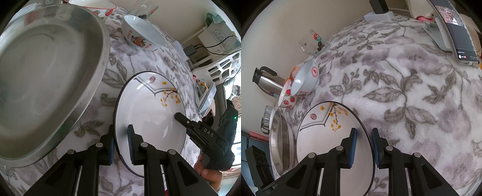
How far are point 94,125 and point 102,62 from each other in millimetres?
79

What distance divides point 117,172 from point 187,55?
1.736ft

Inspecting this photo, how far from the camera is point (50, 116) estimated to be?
0.071 m

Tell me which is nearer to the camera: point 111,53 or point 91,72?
point 91,72

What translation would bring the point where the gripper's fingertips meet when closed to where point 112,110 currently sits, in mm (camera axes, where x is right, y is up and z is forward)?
(-10, 26, 0)

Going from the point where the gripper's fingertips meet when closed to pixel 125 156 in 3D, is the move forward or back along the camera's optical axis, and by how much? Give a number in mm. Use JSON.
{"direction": "back", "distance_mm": 32}

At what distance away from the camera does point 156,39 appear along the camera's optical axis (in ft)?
0.590

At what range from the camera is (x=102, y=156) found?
0.217 feet

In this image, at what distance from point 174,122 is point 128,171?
14.1cm

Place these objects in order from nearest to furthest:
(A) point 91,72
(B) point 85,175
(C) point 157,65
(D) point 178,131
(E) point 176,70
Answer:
1. (B) point 85,175
2. (A) point 91,72
3. (D) point 178,131
4. (C) point 157,65
5. (E) point 176,70

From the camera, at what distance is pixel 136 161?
0.207 feet

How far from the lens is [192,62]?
0.508 metres

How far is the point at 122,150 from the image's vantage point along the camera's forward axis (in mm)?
100

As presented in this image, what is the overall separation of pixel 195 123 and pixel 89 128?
17.8 centimetres

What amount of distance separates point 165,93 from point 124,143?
0.133 metres

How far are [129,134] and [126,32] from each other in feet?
0.594

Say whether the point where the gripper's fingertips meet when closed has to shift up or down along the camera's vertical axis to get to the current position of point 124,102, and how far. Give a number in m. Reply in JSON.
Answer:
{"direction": "up", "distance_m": 0.036}

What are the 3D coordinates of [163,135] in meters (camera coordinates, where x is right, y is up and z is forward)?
(0.088, -0.065, 0.163)

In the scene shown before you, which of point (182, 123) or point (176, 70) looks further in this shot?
point (176, 70)

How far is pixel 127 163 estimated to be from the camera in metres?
0.095

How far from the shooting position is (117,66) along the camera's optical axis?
5.88 inches

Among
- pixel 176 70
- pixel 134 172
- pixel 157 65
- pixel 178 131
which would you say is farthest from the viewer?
pixel 176 70

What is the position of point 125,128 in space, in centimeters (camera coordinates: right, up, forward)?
(0.8, -3.3, 12.2)

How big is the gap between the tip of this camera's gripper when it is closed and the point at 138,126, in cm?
3.1

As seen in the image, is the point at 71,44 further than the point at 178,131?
No

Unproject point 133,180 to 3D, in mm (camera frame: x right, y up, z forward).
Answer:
(23, -132, 117)

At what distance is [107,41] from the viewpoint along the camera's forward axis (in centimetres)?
7.9
